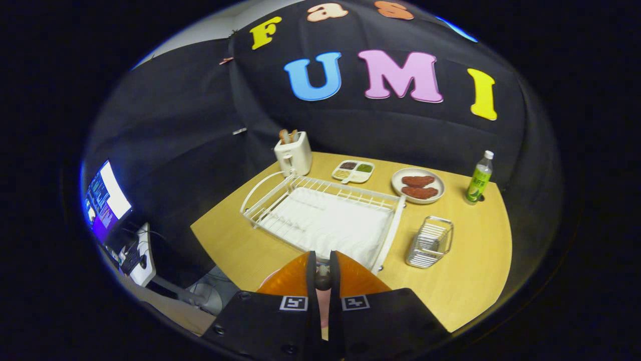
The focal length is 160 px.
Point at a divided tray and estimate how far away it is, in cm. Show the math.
Position in the image: (353, 171)
Endpoints: (333, 171), (372, 171)
Span in the image = 372 − 333 = 39 px
Physical span ≈ 16.2 cm
Depth = focal length × physical span / span in the image = 160 × 16.2 / 39 = 66.5 cm
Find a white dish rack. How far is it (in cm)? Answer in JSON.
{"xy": [325, 216], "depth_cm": 47.3}
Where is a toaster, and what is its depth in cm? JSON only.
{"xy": [293, 153], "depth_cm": 61.7}
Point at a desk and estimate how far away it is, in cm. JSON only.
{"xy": [240, 245], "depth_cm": 41.6}
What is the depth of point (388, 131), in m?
0.688
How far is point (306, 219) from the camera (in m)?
0.474
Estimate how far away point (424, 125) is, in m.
0.589
